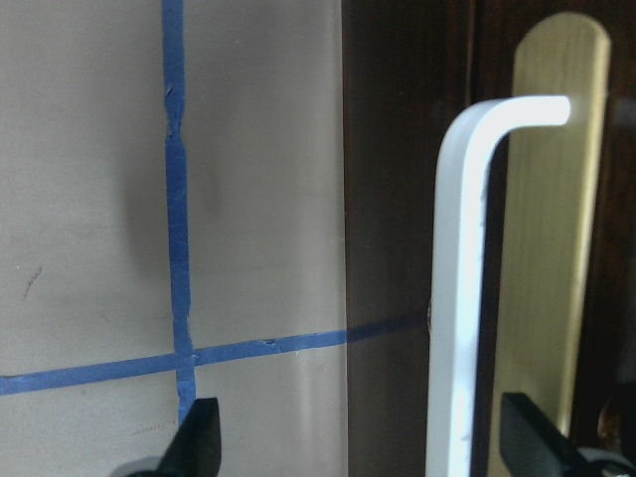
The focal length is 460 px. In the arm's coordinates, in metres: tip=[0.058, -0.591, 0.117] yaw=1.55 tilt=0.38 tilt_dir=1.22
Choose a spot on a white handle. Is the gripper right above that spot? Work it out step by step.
White handle: at (457, 299)
Where the gripper would land: (269, 295)
Error right in the picture ≈ 0.012 m
Error up in the picture ≈ 0.049 m
Picture right, in the arm's axes = (cos(yaw), sin(yaw)) = (cos(1.55), sin(1.55)) = (0.021, 1.000)
Picture up, in the arm's axes = (-sin(yaw), cos(yaw)) = (-1.000, 0.021)
Move = error right · picture right + error up · picture up = 0.012 · (0.021, 1.000) + 0.049 · (-1.000, 0.021) = (-0.049, 0.013) m
Goal = tip + move = (0.058, -0.591) + (-0.049, 0.013) = (0.009, -0.578) m
Length of the move = √((-0.049)² + 0.013²) = 0.051 m
Lined up (within 0.02 m)? 0.051 ≥ 0.02, so no
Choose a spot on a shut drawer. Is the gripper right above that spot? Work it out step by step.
Shut drawer: at (393, 199)
Where the gripper would land: (269, 295)
Error right in the picture ≈ 0.045 m
Error up in the picture ≈ 0.063 m
Picture right, in the arm's axes = (cos(yaw), sin(yaw)) = (cos(1.55), sin(1.55)) = (0.021, 1.000)
Picture up, in the arm's axes = (-sin(yaw), cos(yaw)) = (-1.000, 0.021)
Move = error right · picture right + error up · picture up = 0.045 · (0.021, 1.000) + 0.063 · (-1.000, 0.021) = (-0.062, 0.046) m
Goal = tip + move = (0.058, -0.591) + (-0.062, 0.046) = (-0.004, -0.545) m
Length of the move = √((-0.062)² + 0.046²) = 0.077 m
Lined up (within 0.02 m)? 0.077 ≥ 0.02, so no
